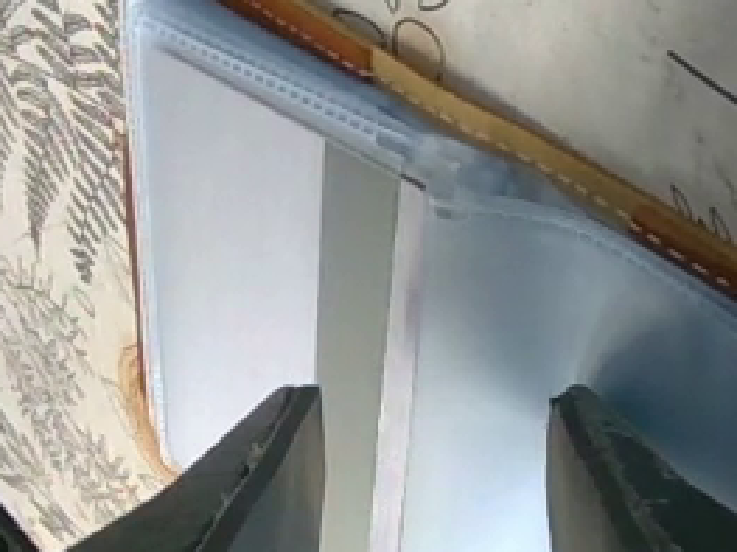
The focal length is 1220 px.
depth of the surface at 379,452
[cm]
18.6
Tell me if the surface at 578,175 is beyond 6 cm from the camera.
Yep.
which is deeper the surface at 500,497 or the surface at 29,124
surface at 29,124
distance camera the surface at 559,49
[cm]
13.7
